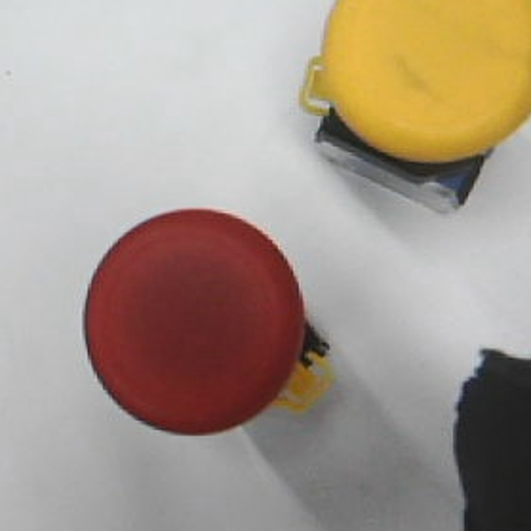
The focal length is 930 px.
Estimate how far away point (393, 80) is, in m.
0.16
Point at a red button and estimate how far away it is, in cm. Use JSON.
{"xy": [193, 301], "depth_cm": 15.9}
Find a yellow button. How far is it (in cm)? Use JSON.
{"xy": [434, 71], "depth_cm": 15.8}
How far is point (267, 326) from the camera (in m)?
0.16
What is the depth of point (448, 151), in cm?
15.8
